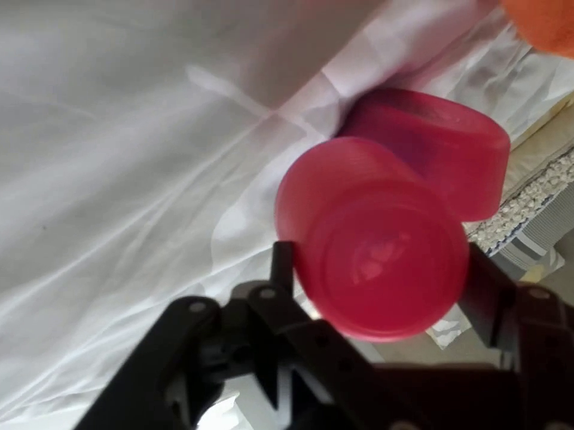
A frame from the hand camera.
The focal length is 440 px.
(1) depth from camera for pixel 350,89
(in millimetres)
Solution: 246mm.
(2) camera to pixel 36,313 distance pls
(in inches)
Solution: 7.5in.
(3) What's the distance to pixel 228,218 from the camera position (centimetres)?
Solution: 25.6cm.
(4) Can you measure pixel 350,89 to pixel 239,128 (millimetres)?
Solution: 86mm.
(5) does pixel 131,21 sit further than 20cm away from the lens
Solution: No.
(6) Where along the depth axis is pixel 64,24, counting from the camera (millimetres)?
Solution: 110mm.
